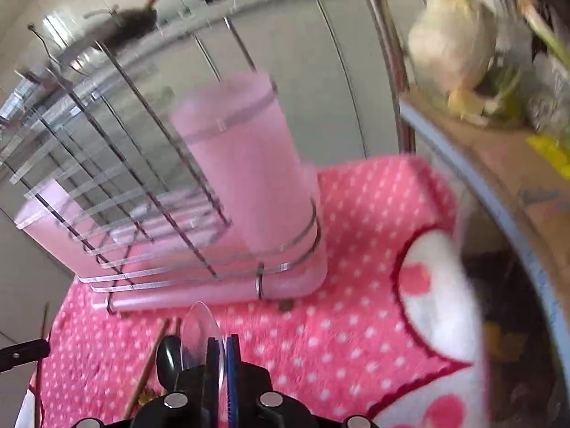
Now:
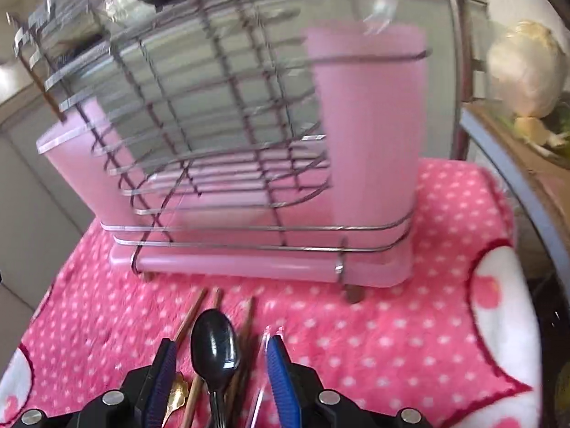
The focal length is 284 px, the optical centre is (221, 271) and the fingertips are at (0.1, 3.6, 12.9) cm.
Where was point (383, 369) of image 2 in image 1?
[312, 366]
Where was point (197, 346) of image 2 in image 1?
[160, 367]
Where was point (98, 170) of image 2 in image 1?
[65, 239]
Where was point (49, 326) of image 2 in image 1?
[51, 368]
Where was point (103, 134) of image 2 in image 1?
[61, 213]
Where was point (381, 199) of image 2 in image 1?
[274, 225]
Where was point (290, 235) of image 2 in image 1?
[216, 267]
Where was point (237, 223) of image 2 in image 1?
[176, 264]
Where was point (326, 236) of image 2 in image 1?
[244, 263]
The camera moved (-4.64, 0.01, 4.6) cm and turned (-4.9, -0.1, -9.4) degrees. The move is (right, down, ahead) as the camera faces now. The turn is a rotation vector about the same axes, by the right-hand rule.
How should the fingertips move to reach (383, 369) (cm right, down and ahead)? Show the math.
Match in image 1: (312, 366)
Lens distortion: too large to triangulate
Depth ~ 15.1 cm
Right of the camera ~ 10.3 cm
Down from the camera ~ 6.2 cm
Offset = (right, down, depth) - fingertips = (10.3, 6.2, 15.1) - (0.1, 3.6, 12.9) = (10.2, 2.6, 2.2) cm
If I closed now, would that point be between the fingertips? no
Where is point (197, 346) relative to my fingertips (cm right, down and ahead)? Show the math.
Match in image 1: (160, 367)
Lens distortion: too large to triangulate
Depth ~ 18.9 cm
Right of the camera = (x - centre x) * depth / focal length = (197 - 221) * 18.9 / 284 = -1.6 cm
Down from the camera = (y - centre y) * depth / focal length = (346 - 271) * 18.9 / 284 = 5.0 cm
Offset = (right, down, depth) - fingertips = (-1.6, 5.0, 18.9) - (0.1, 3.6, 12.9) = (-1.7, 1.4, 6.0) cm
If I closed now, would that point be between the fingertips? no
